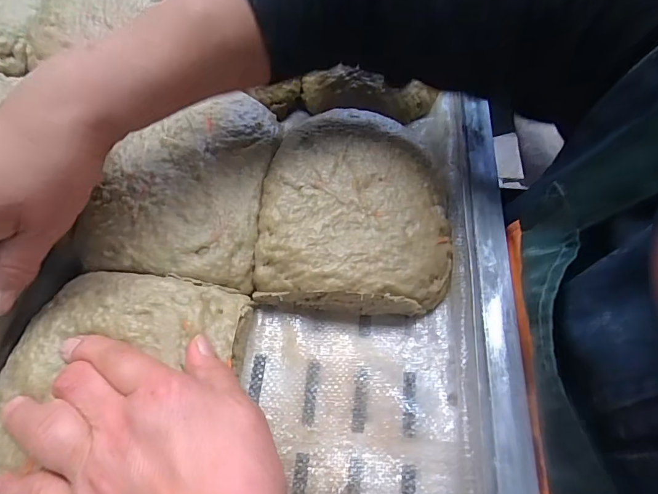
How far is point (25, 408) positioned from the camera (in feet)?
0.670

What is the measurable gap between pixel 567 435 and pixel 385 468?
11.3cm

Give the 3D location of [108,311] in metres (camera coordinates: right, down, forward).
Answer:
(-0.130, 0.038, 0.245)

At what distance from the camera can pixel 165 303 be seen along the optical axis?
0.251 metres

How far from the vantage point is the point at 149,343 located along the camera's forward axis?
23.6cm

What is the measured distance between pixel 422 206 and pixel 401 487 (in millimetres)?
179

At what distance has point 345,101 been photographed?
36.9 cm

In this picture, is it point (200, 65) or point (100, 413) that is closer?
point (100, 413)

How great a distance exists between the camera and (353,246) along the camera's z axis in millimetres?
273

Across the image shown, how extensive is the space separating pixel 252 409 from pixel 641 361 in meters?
0.167

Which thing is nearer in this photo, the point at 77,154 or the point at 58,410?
the point at 58,410

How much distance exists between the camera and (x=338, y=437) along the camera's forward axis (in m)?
0.257

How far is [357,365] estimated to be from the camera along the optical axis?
0.273m

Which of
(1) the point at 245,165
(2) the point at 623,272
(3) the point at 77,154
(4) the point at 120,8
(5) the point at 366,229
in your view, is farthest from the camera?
(4) the point at 120,8

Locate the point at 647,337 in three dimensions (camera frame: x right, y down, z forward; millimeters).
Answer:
(129, 37, 167)

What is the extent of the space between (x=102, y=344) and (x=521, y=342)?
0.771 feet

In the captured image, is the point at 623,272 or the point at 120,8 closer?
the point at 623,272

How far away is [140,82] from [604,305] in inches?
10.10

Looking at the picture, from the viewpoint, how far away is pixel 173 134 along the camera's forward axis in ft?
1.036

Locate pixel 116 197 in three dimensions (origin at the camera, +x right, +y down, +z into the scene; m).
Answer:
(-0.145, -0.034, 0.283)

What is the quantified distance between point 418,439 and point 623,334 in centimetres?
13.3

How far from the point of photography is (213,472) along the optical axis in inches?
6.72

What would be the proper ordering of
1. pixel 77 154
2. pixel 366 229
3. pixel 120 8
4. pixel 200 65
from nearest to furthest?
pixel 77 154
pixel 200 65
pixel 366 229
pixel 120 8
